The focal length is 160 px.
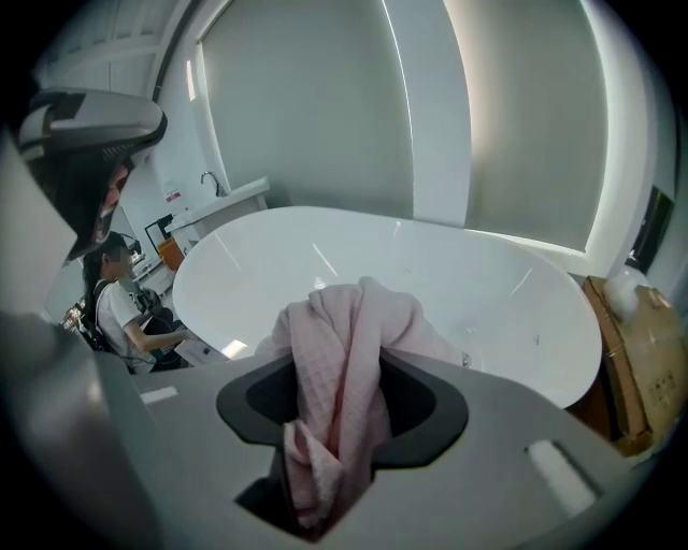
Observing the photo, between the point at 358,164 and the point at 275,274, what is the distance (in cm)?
66.0

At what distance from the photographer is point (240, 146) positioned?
0.907 meters

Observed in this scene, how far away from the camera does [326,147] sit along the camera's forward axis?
717 millimetres

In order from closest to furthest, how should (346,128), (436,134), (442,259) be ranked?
(436,134) → (442,259) → (346,128)

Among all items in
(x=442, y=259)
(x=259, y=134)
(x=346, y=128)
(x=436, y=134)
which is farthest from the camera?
(x=259, y=134)

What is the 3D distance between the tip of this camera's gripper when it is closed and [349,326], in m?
0.022

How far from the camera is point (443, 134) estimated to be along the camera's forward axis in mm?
387

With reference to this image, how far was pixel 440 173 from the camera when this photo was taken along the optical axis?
0.468 meters

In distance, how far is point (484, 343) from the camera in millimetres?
391

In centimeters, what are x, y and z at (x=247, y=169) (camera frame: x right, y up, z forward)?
(-72.5, 76.0, 101.0)

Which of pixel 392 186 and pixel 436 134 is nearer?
pixel 436 134

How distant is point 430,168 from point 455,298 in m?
0.479

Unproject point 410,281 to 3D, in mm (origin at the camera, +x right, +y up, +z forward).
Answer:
(286, -53, 670)

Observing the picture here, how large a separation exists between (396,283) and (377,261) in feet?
0.415

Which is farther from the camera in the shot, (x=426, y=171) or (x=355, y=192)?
(x=355, y=192)

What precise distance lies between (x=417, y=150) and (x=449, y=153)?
0.110 metres

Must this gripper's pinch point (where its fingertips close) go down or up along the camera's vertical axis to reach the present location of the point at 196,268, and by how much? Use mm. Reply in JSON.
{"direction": "up", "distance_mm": 58}

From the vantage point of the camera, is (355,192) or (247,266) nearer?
(247,266)

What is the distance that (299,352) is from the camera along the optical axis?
0.089 meters

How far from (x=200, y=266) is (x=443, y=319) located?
0.909 meters

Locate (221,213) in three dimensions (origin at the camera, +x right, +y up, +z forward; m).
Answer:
(-0.599, 0.278, 0.668)

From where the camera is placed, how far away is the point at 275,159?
0.871m

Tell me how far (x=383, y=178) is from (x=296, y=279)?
0.642 meters

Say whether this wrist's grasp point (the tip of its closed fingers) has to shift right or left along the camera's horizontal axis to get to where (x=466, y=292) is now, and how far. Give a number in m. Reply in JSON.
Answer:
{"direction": "right", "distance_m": 0.445}

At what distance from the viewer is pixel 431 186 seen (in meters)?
0.509

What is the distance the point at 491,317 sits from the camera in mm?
377

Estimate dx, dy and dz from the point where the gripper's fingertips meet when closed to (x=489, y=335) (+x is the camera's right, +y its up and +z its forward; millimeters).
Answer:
(451, -149, 270)
